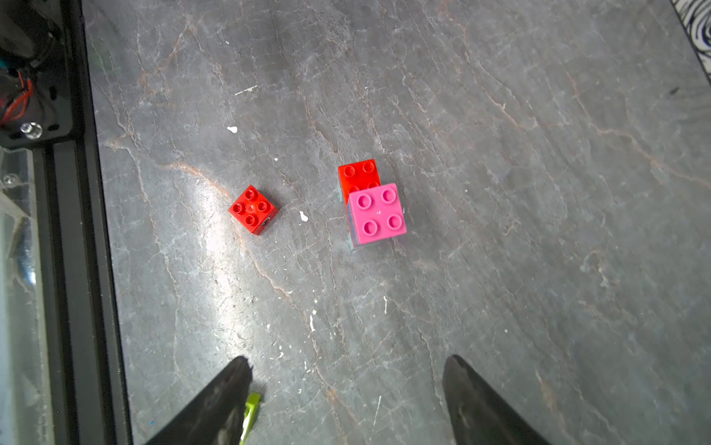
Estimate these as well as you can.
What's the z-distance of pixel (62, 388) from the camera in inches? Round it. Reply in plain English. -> Estimated at 9 in.
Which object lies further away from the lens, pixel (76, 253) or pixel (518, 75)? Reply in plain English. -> That's pixel (518, 75).
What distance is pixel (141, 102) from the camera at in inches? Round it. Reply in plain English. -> Close to 10 in.
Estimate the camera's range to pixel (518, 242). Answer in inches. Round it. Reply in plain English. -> About 10 in from the camera.
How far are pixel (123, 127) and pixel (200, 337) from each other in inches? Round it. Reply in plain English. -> 9 in
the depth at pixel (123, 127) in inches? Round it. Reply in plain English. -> About 10 in.
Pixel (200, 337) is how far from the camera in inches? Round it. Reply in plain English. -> The camera is 9 in from pixel (200, 337).
